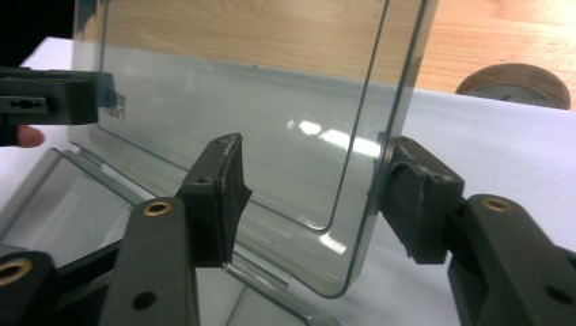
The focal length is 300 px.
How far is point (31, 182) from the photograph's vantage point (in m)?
0.180

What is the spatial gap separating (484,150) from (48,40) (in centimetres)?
54.3

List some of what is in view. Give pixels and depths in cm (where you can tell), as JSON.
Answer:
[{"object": "clear lid", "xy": [326, 136]}, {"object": "round disc", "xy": [514, 83], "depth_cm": 15.9}]

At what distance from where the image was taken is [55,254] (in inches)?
6.14

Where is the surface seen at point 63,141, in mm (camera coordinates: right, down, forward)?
(-206, -19, 269)

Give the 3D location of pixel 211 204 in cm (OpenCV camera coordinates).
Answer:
(-1.8, 1.0, 7.2)

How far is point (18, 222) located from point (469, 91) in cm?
27.7

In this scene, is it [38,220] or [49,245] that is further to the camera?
[38,220]

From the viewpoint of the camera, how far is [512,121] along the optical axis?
0.420 ft

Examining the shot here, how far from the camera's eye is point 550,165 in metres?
0.115

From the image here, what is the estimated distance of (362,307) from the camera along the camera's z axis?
11.8 centimetres

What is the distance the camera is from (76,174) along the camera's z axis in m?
0.196

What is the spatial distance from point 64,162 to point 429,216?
21.3cm

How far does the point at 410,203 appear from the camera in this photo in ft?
0.264

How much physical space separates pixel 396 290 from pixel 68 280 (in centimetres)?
10.7

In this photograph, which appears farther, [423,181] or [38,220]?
[38,220]

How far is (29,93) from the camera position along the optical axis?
5.85 inches

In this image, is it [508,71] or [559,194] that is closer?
[559,194]
